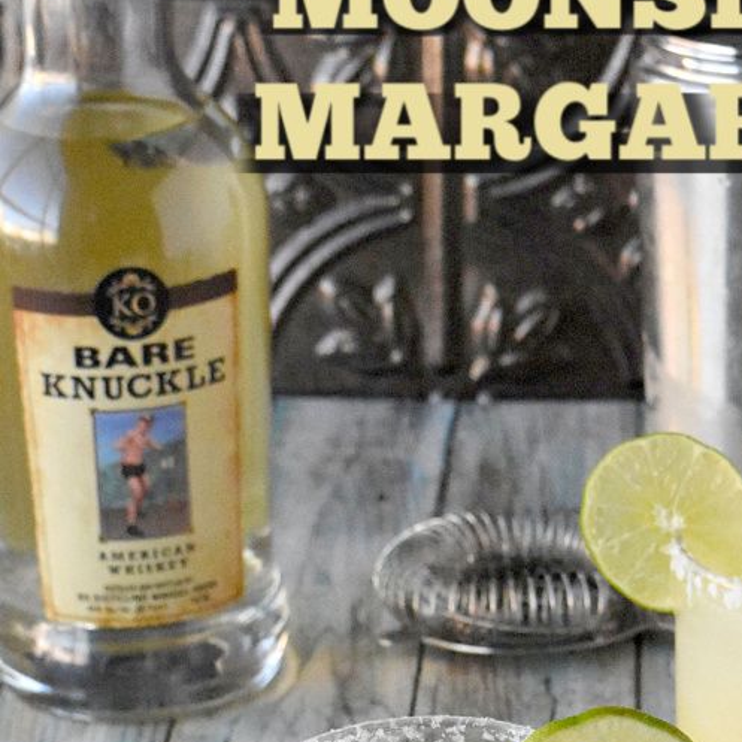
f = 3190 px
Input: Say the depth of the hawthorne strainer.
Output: 102.8 cm
